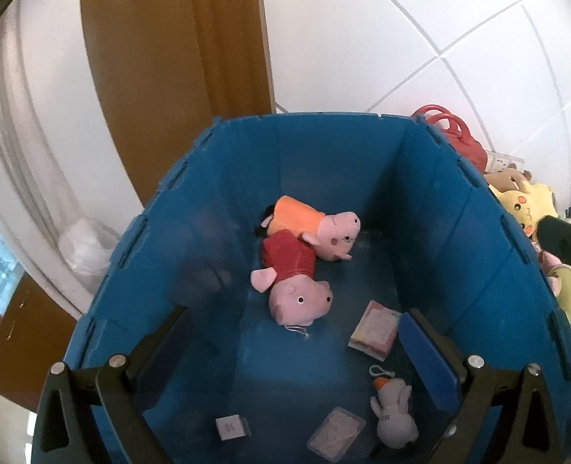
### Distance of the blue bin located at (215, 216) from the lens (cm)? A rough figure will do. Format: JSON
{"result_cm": 38}

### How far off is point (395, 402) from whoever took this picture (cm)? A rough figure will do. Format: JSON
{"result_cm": 28}

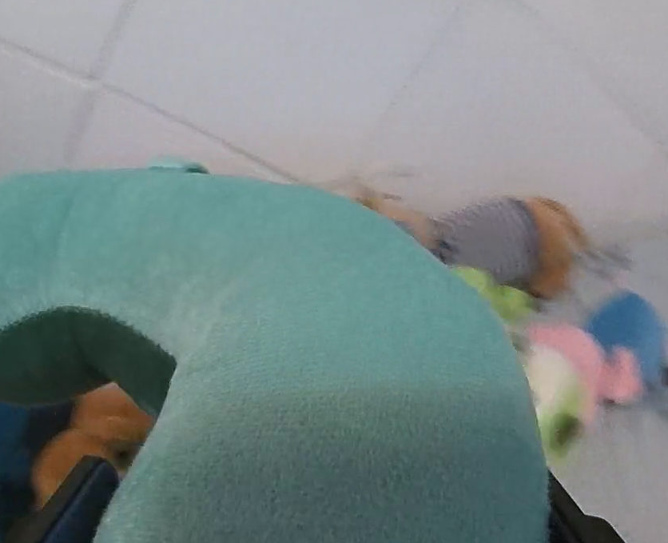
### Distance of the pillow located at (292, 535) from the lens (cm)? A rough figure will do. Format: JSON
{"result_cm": 7}

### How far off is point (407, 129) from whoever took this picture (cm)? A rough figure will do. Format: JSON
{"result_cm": 71}

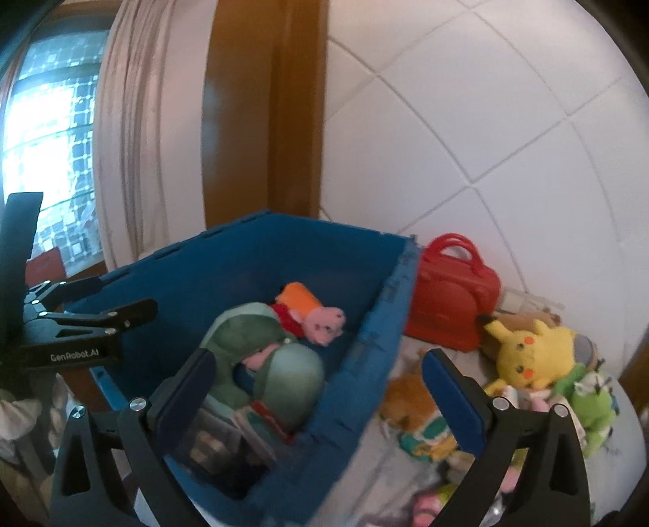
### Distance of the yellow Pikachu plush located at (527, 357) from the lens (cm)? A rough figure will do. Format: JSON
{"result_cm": 39}

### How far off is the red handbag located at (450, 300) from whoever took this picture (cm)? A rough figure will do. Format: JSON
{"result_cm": 55}

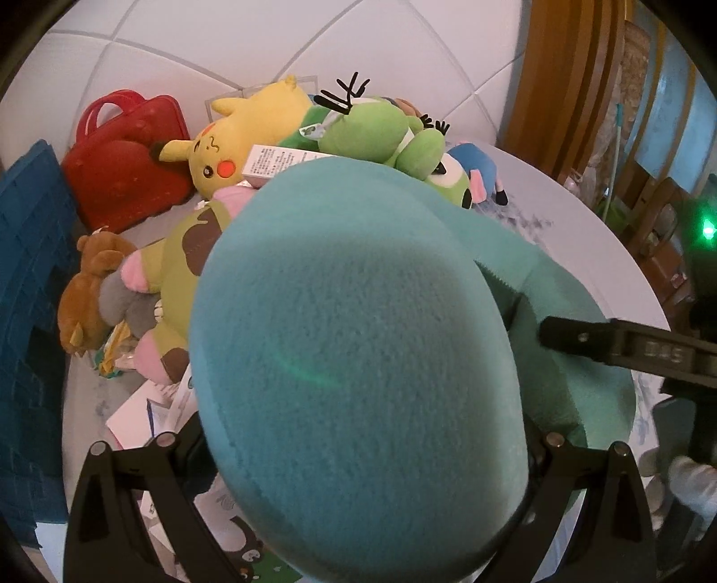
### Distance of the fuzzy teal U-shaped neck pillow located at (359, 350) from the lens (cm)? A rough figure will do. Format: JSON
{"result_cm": 6}

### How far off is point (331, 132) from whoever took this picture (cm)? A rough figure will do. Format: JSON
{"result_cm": 23}

